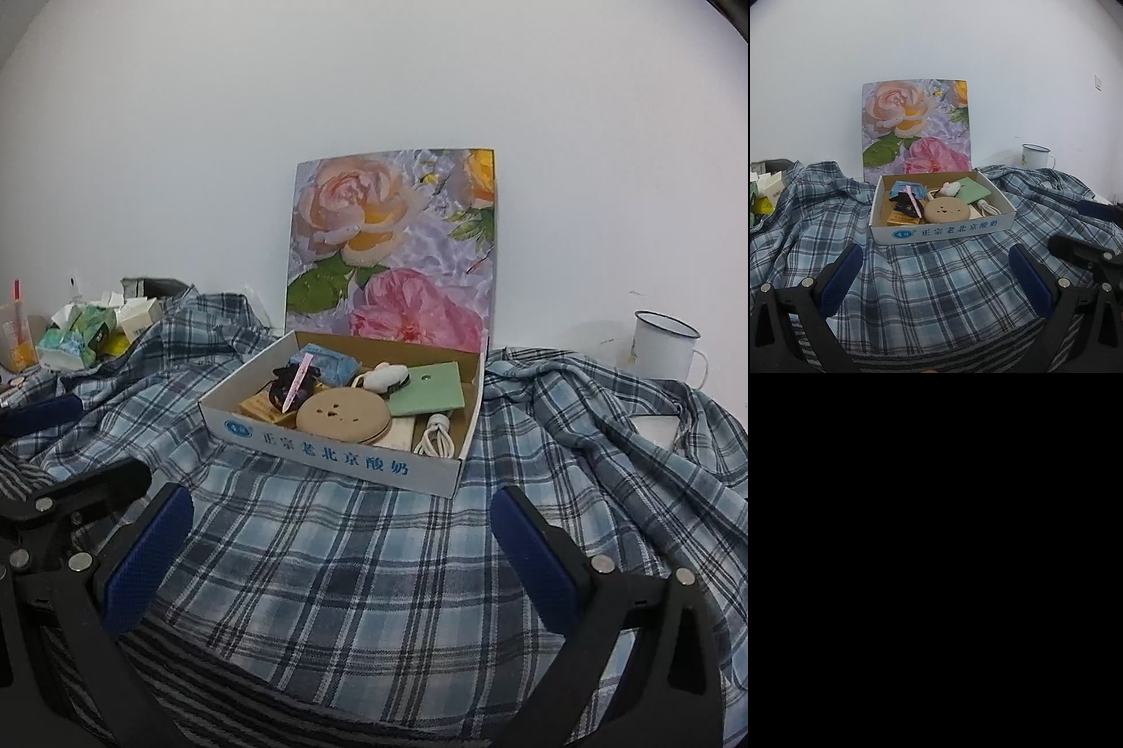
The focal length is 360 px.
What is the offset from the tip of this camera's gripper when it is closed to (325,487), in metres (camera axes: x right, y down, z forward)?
(-0.025, 0.047, 0.133)

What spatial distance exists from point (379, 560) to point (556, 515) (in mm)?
137

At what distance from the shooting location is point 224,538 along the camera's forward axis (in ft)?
0.694

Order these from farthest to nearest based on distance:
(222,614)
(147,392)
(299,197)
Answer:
(299,197) > (147,392) > (222,614)

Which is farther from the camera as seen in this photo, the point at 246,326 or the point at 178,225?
the point at 178,225

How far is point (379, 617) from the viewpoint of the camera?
16.3 cm

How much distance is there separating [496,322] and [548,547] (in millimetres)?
499

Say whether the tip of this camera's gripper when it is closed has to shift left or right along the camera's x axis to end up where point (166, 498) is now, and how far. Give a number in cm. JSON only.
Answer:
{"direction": "left", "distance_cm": 4.9}

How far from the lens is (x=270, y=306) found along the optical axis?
0.631 meters

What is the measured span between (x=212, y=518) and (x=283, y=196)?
517 millimetres

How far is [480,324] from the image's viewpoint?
0.430m

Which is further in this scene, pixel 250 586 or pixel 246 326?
pixel 246 326

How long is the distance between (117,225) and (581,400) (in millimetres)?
990

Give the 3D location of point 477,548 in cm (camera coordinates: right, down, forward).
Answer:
(7.0, 11.3, 20.5)

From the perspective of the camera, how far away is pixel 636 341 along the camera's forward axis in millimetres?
382

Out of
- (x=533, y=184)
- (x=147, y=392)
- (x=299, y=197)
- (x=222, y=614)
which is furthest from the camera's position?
(x=299, y=197)

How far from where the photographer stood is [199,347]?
18.86 inches

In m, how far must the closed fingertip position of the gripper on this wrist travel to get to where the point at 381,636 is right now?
0.104

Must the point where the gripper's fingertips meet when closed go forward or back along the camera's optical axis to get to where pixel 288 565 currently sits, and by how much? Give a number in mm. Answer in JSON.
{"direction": "forward", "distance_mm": 66}

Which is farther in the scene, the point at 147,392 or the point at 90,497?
the point at 147,392

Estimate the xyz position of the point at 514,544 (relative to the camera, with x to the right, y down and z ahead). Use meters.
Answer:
(0.042, 0.049, 0.089)

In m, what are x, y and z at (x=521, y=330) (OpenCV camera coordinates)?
(0.234, -0.070, 0.526)

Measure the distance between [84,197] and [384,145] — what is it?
847 mm

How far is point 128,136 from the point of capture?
1.787ft

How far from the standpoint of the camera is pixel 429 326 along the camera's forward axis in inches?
17.87

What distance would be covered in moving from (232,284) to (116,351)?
25.8 cm

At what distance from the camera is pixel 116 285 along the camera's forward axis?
2.395 ft
